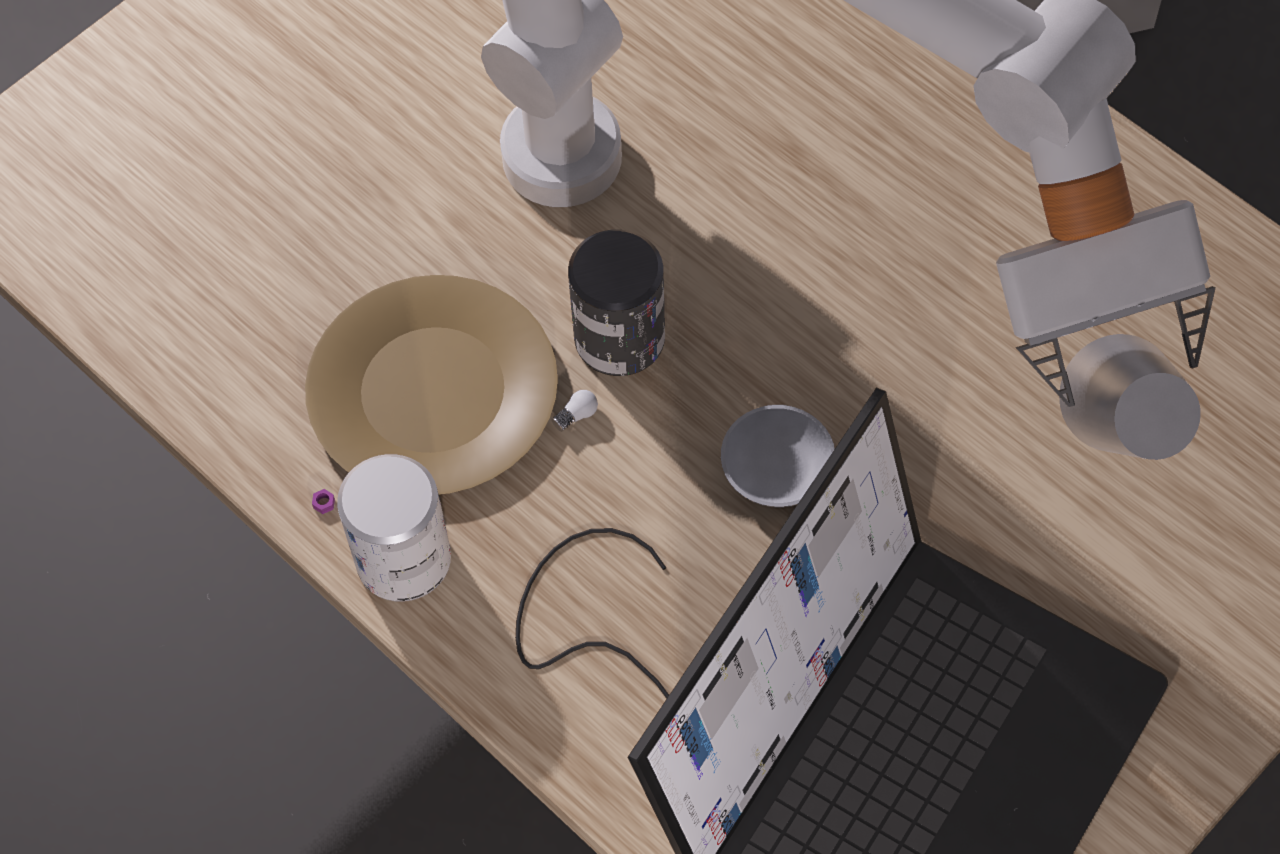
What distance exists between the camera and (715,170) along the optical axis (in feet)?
6.417

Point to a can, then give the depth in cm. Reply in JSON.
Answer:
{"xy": [617, 302], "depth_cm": 176.8}

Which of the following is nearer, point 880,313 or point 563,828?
point 880,313

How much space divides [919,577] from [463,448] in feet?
1.221

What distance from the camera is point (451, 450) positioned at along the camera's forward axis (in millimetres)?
1830

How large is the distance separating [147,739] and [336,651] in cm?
21.1

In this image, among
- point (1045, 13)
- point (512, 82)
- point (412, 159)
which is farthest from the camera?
point (412, 159)

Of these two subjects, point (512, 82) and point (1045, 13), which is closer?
point (1045, 13)

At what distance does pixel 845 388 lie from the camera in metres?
1.853

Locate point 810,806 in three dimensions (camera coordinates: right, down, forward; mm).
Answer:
(124, 275, 1676)

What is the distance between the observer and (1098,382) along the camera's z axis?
1.628m

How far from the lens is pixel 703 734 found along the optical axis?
1.564 meters

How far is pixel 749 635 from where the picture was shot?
1570 millimetres

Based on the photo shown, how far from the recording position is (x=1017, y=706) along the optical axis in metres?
1.709

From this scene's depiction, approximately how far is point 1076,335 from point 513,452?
1.528 ft

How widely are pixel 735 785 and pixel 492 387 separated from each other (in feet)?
1.326

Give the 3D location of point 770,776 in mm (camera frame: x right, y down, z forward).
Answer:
(95, 255, 1688)

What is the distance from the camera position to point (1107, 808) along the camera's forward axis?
5.523ft
